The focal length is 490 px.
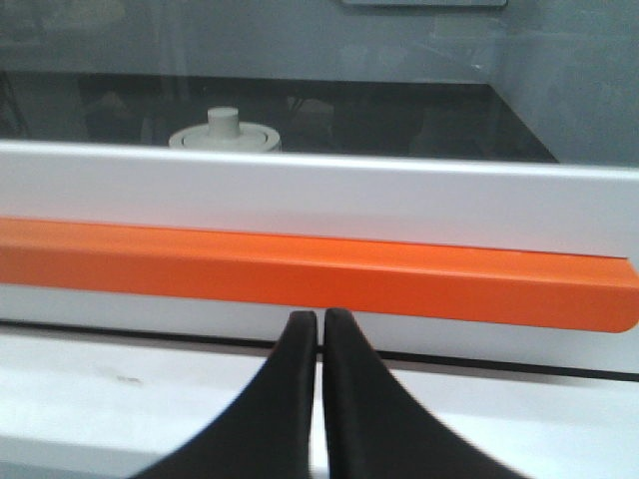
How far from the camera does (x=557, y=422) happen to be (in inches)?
8.89

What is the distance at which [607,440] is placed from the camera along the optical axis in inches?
8.59

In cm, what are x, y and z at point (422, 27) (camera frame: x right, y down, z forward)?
(17.3, -34.1, 85.5)

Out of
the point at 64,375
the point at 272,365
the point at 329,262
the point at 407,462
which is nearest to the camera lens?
the point at 407,462

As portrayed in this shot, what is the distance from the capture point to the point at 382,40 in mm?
872

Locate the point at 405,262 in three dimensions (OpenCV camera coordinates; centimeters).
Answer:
(3.7, 1.7, 21.8)

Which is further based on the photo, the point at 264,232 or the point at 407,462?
the point at 264,232

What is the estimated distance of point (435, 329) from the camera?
0.794 feet

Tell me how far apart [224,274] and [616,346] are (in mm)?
187

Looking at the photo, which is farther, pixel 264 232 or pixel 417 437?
pixel 264 232

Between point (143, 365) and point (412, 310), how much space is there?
5.44 inches

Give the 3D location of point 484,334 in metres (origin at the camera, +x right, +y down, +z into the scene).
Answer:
(0.079, 0.054, 0.241)

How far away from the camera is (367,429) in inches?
2.72

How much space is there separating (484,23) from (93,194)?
2.589 ft

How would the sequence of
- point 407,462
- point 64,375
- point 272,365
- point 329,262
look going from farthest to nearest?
point 64,375 → point 329,262 → point 272,365 → point 407,462

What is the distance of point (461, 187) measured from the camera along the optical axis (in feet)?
0.697

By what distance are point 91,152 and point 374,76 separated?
745 millimetres

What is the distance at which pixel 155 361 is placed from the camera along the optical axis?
252mm

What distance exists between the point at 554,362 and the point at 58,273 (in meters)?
0.244

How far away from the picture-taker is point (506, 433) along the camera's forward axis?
22.2 centimetres

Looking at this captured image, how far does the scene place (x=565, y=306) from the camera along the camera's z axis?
0.697 ft

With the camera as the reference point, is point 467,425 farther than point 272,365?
Yes
